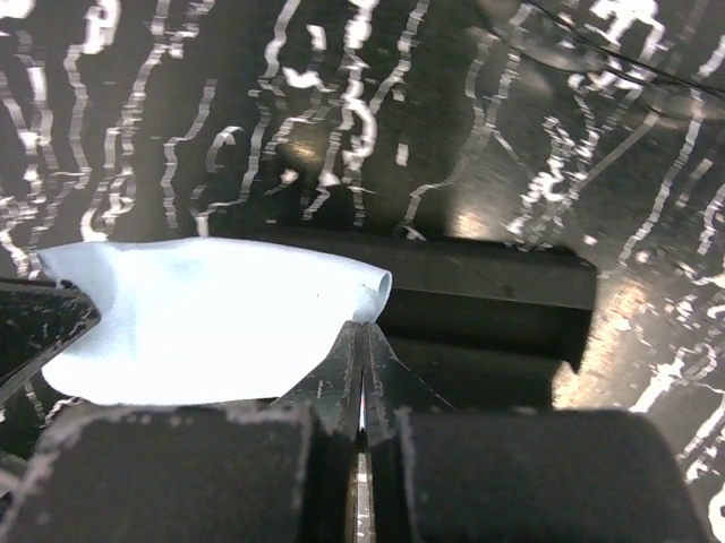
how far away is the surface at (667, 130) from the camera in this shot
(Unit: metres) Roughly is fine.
0.20
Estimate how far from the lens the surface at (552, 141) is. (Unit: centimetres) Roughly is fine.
21
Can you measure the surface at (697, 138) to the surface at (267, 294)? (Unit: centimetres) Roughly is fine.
20
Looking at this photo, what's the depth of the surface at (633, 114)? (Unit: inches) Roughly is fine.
8
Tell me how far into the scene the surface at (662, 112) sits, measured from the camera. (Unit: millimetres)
201
